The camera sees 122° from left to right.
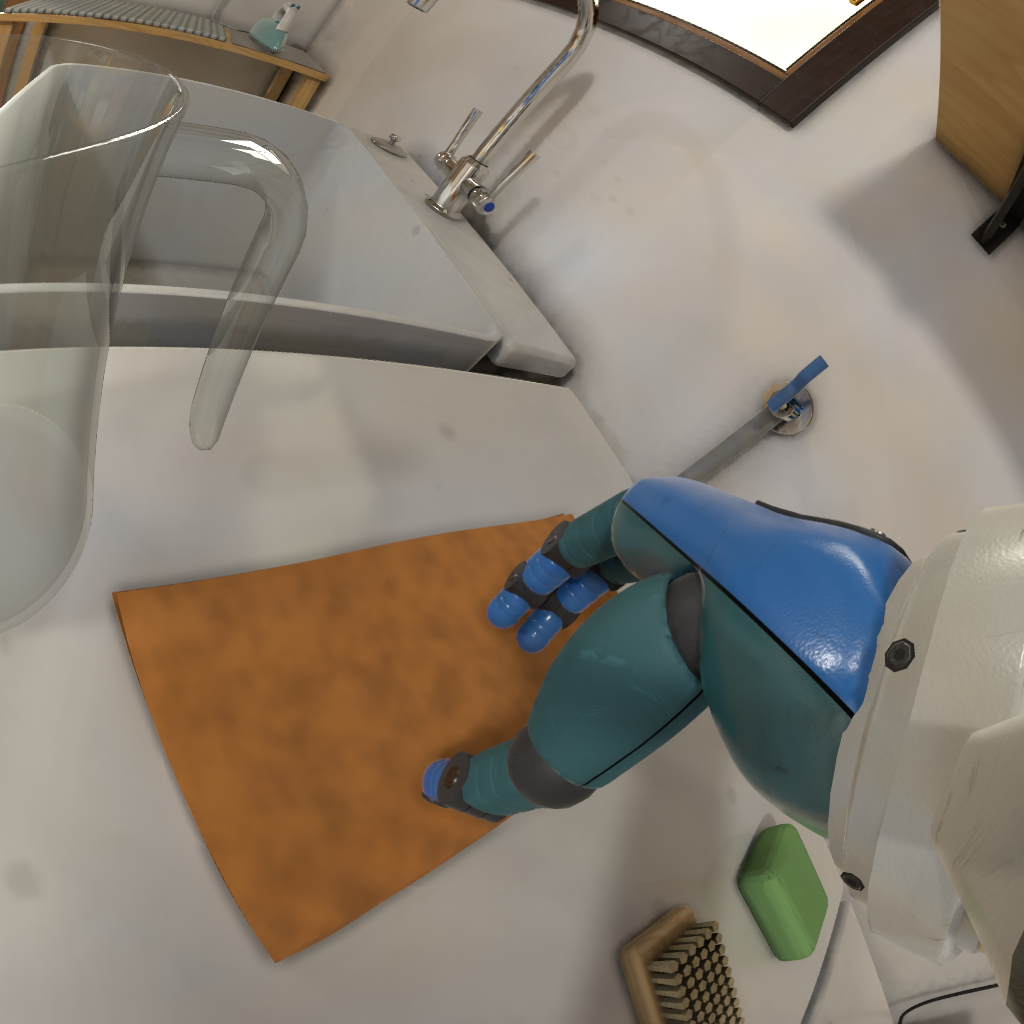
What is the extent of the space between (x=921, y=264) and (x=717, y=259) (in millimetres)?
201

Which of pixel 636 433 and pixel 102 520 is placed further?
pixel 636 433

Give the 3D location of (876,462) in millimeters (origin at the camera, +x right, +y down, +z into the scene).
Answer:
(311, -42, 329)

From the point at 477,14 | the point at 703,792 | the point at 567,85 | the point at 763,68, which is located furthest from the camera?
the point at 477,14

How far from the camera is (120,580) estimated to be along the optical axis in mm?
130

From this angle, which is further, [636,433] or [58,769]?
[636,433]

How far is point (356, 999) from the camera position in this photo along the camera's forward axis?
0.312ft

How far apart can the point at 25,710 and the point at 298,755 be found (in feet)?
0.314

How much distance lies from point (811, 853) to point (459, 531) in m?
0.417

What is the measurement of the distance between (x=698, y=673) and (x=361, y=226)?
65.2cm

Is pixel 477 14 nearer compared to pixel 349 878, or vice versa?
pixel 349 878

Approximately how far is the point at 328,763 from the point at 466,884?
74 mm

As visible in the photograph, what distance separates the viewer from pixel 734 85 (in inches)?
12.77

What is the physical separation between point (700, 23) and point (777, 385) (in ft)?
1.767

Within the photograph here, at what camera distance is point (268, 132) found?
49.9 cm

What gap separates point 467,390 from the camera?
34.0 cm

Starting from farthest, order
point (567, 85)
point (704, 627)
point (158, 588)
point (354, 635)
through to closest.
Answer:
1. point (567, 85)
2. point (354, 635)
3. point (158, 588)
4. point (704, 627)

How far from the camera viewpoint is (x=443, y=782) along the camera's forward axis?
0.120 meters

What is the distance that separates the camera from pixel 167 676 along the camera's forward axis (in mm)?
118

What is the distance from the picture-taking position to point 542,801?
0.091 m

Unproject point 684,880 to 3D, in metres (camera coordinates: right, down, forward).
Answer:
(0.098, 0.209, 0.206)

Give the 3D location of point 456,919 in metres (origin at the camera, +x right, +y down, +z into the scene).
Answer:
(-0.021, 0.153, 0.135)

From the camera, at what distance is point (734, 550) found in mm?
76
